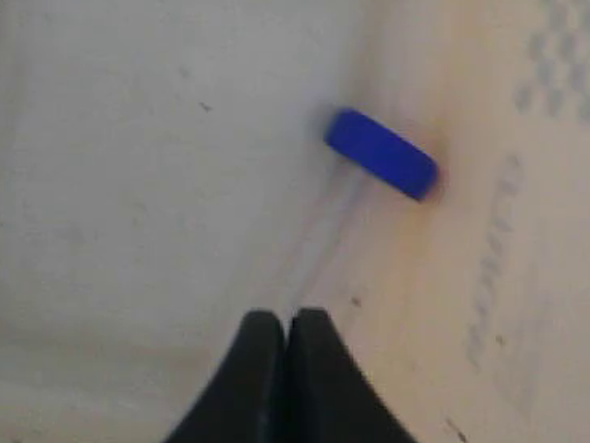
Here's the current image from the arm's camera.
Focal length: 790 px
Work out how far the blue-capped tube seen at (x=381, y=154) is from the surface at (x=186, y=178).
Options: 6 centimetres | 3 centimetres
6 centimetres
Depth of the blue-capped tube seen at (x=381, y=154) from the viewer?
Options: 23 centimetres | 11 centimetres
23 centimetres
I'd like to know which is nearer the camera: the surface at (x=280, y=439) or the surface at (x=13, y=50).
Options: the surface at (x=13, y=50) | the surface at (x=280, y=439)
the surface at (x=280, y=439)
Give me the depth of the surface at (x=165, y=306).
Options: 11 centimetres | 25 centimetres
25 centimetres
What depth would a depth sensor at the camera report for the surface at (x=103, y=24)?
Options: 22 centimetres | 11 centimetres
22 centimetres
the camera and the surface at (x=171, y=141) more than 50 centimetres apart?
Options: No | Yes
No
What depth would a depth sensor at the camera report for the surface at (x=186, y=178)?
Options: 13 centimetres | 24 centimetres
24 centimetres
